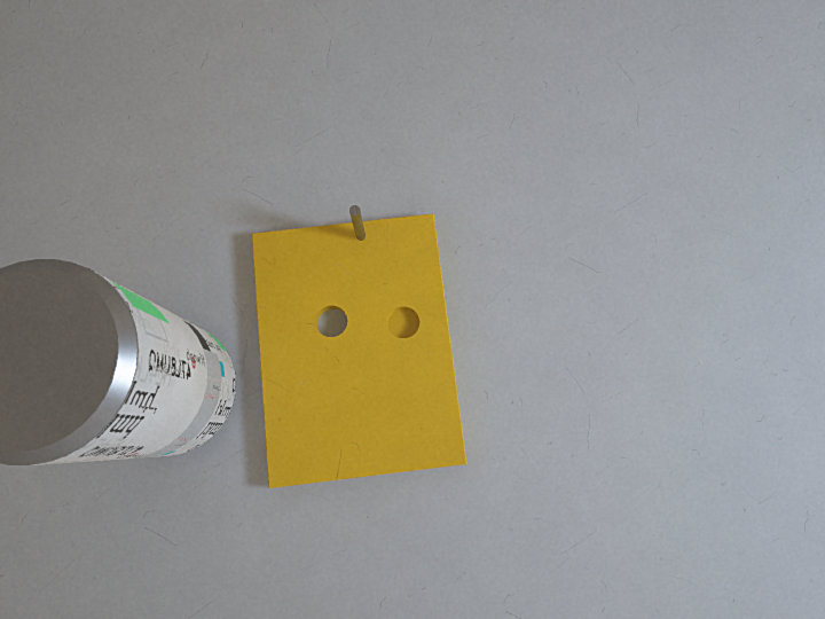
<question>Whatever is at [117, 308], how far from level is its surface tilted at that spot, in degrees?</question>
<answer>45</answer>
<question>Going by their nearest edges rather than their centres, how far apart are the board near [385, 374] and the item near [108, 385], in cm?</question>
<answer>1.4</answer>
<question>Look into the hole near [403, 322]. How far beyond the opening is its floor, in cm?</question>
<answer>0.5</answer>
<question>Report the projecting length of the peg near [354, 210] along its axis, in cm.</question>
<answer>3.7</answer>
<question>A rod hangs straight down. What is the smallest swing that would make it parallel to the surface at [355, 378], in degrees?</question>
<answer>90</answer>
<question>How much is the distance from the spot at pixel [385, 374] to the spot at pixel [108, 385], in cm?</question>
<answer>14.0</answer>
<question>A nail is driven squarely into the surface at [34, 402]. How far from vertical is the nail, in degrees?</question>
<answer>0</answer>
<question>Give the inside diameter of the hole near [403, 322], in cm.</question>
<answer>1.6</answer>
